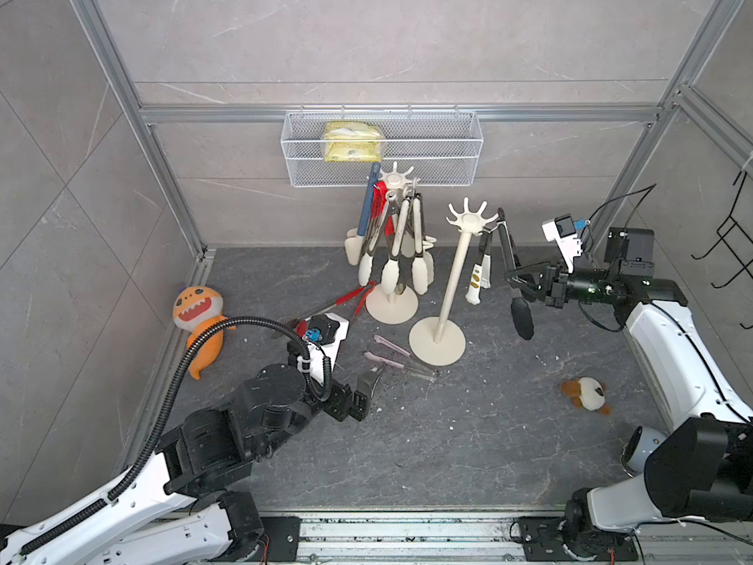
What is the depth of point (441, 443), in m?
0.869
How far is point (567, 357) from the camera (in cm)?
99.5
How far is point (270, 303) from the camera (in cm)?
110.3
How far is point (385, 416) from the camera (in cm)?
90.6
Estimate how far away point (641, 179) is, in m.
1.062
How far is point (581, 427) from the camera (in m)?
0.888
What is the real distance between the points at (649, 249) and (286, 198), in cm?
87.0
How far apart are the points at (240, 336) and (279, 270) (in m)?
0.234
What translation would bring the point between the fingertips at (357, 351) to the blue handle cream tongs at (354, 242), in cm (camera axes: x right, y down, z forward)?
-1.8, -19.6, 27.7
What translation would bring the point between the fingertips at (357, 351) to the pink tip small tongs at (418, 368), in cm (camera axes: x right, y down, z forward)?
13.1, 10.0, 34.4
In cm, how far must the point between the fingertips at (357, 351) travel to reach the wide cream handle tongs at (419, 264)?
30.5
